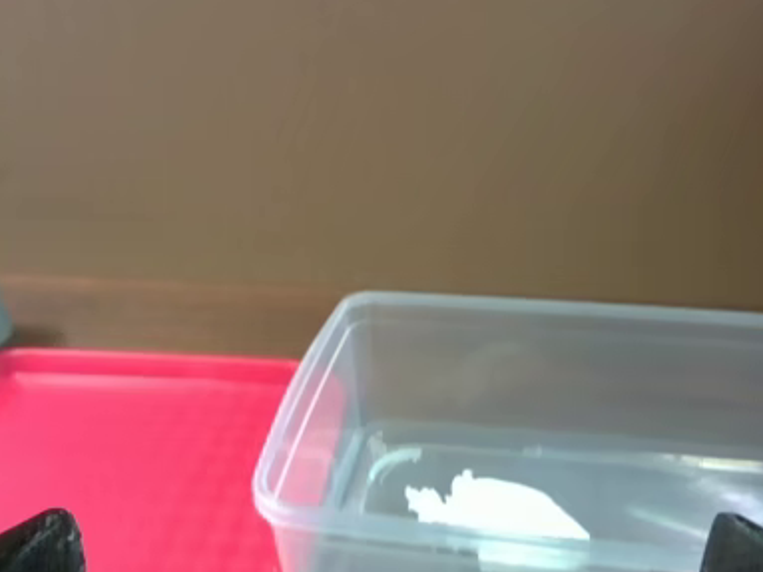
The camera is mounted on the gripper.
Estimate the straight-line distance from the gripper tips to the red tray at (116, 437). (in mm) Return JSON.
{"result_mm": 372}

